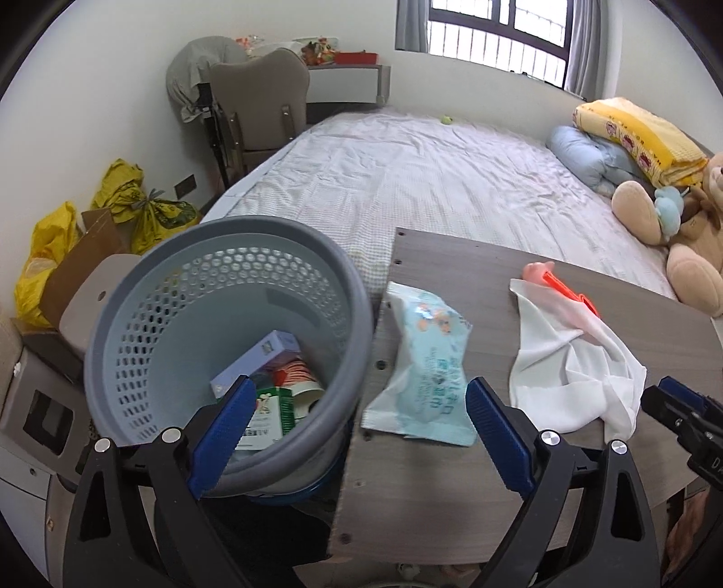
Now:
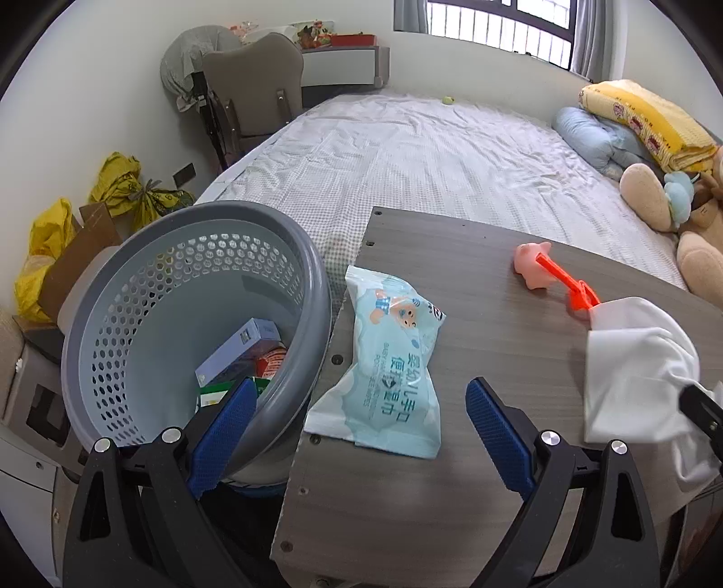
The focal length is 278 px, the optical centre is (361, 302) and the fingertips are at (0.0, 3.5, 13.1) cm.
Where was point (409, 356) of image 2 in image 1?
[451, 358]
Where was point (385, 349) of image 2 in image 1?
[432, 353]
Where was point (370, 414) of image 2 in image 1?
[420, 408]
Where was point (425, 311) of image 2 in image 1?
[457, 321]
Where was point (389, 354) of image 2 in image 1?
[436, 356]
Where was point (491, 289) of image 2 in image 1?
[507, 303]
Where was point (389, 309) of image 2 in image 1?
[432, 319]
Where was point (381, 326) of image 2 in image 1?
[428, 333]
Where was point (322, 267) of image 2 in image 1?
[364, 283]
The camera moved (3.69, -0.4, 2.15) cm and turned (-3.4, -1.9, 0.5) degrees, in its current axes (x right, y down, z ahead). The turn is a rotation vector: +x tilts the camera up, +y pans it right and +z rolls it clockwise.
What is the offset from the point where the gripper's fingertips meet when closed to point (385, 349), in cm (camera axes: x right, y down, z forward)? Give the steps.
In image 1: (432, 353)
Lens distortion: small
Corrected for the turn = (432, 353) rotated by (3.4, 1.9, -0.5) degrees = (442, 336)
Disparity in x = 442 - 385 = 57 px
Pixels from centre = 442 - 361 = 81 px
Depth = (focal length × move right - pixels from centre × move ahead) / disparity = (278 × 3.69 - 81 × 2.15) / 57 = (1025.82 - 174.15) / 57 = 851.67 / 57 = 14.9 cm
Right of the camera = (x - centre x) × depth / focal length = (385 - 361) × 14.9 / 278 = 1.3 cm
Down from the camera = (y - centre y) × depth / focal length = (349 - 302) × 14.9 / 278 = 2.5 cm
Offset = (right, down, depth) - fingertips = (1.3, 2.5, 14.9) - (0.0, 3.5, 13.1) = (1.3, -1.0, 1.8) cm
Between the fingers? no
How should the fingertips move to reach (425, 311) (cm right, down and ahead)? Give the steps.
In image 1: (457, 321)
Lens distortion: too large to triangulate
Depth ≈ 17.1 cm
Right of the camera = (x - centre x) × depth / focal length = (425 - 361) × 17.1 / 278 = 3.9 cm
Down from the camera = (y - centre y) × depth / focal length = (311 - 302) × 17.1 / 278 = 0.6 cm
Offset = (right, down, depth) - fingertips = (3.9, 0.6, 17.1) - (0.0, 3.5, 13.1) = (3.9, -2.9, 4.0) cm
Between the fingers? no
